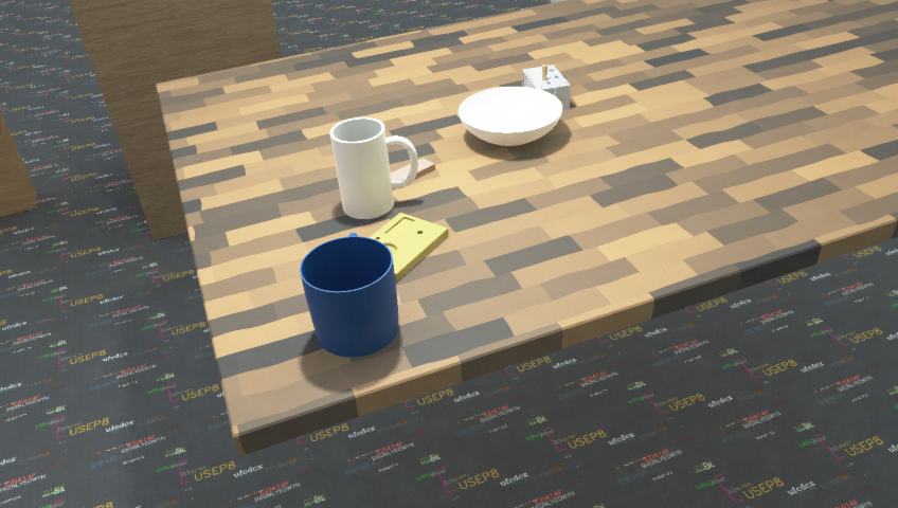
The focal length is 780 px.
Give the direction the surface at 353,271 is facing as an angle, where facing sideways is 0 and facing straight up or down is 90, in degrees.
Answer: 2
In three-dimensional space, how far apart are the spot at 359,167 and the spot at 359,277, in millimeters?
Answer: 170
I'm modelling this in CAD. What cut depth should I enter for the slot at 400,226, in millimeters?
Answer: 3
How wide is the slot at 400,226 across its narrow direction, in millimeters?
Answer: 17
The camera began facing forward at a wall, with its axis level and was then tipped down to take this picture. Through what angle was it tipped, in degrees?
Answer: 36
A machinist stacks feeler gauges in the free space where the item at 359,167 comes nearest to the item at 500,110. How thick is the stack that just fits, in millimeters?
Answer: 128
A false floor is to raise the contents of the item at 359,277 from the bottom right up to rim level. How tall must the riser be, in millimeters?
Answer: 80
